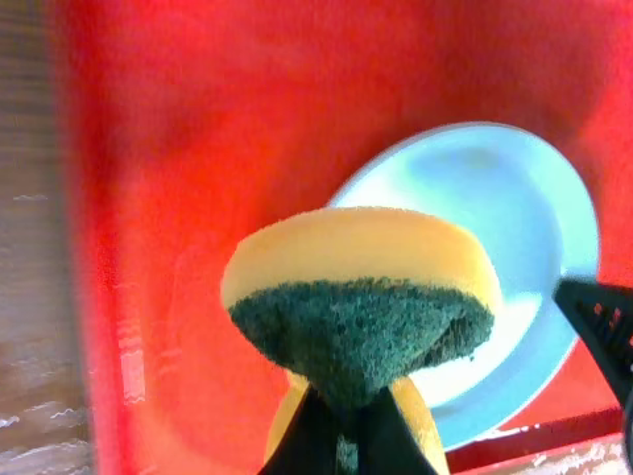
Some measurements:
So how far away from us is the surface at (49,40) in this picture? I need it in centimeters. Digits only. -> 16.8
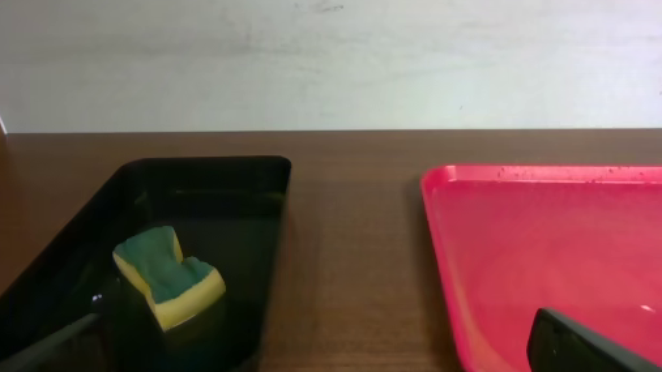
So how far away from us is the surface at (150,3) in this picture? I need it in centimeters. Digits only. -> 55.2
